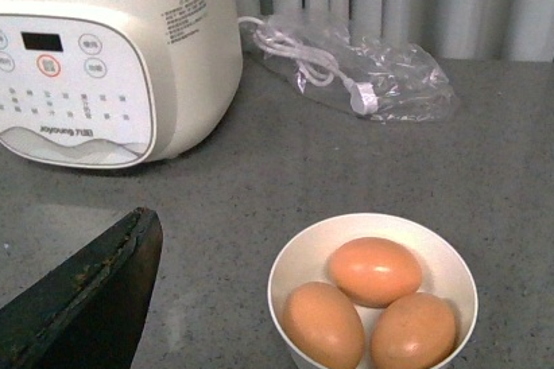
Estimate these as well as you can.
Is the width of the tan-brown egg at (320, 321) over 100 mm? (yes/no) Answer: No
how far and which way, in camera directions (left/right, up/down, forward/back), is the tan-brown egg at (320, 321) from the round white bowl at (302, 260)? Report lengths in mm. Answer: 11 mm right, then 19 mm down, then 49 mm back
